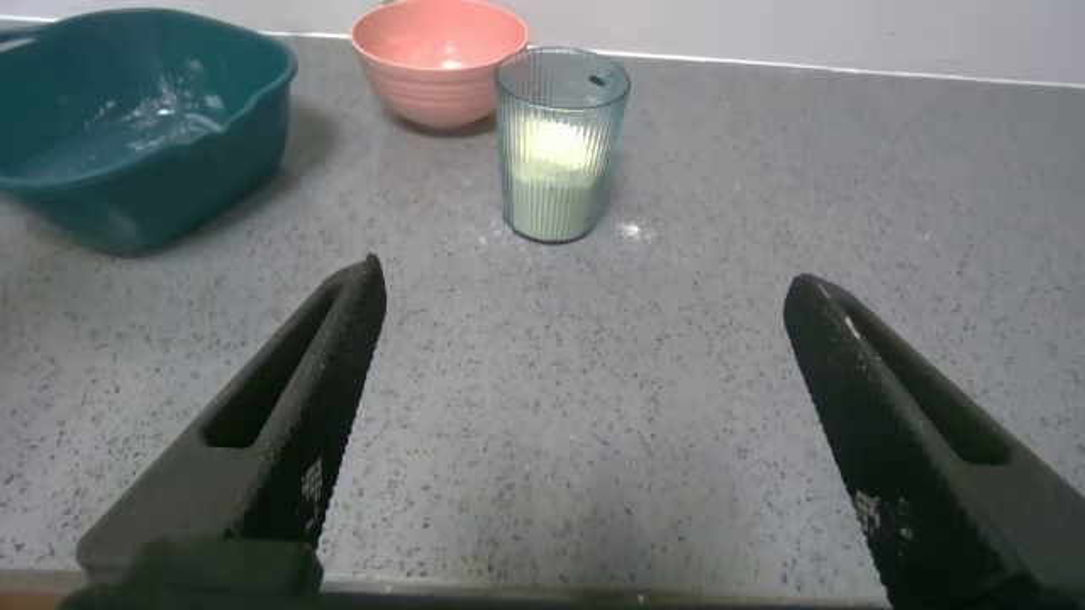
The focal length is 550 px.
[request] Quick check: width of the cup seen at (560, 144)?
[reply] 7.4 centimetres
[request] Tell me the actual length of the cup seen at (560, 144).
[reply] 12.9 centimetres end to end.
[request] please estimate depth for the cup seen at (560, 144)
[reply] Its depth is about 32.9 centimetres.
